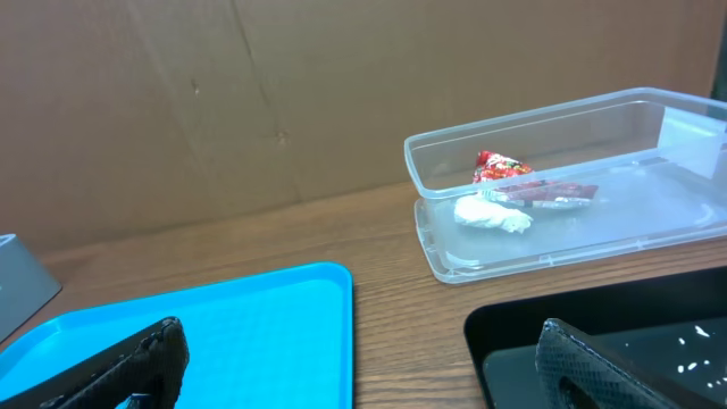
Q: So is the black tray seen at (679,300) left of the fingers, or right of them?
A: right
Q: Is the black tray beyond where the jaws end up after a 100 mm advance along their pointing direction?
A: Yes
